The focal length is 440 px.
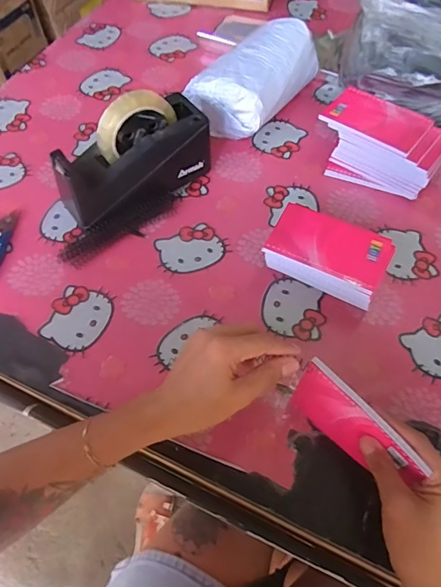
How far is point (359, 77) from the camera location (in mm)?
634

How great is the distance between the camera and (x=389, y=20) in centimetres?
56.9

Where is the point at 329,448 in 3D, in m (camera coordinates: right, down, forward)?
(0.107, 0.153, 0.437)

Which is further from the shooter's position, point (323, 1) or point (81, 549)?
point (81, 549)

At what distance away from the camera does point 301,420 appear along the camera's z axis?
0.456 m

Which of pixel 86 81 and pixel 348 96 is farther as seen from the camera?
pixel 86 81

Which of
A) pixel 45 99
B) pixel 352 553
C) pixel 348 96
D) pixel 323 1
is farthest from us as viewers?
pixel 323 1

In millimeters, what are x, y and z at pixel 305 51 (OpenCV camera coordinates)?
(126, -362, 663)

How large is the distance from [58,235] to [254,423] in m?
0.353

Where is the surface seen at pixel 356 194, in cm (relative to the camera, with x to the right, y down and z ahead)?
(19.2, -13.9, 62.6)

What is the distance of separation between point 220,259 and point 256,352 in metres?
0.207

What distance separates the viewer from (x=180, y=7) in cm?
91.6

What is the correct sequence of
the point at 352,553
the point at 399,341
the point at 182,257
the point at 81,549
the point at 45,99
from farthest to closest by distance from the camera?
the point at 81,549 → the point at 45,99 → the point at 182,257 → the point at 399,341 → the point at 352,553

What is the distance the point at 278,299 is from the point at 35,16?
7.312 ft

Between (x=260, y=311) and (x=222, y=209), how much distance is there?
6.67 inches

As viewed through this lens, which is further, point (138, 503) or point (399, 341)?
point (138, 503)

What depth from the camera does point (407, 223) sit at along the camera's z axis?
0.596m

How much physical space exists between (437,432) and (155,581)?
369 mm

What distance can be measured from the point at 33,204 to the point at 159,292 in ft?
0.771

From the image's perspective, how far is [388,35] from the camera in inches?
23.12

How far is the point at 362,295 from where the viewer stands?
19.36 inches

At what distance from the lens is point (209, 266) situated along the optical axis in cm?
55.8

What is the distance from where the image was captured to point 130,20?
896 mm
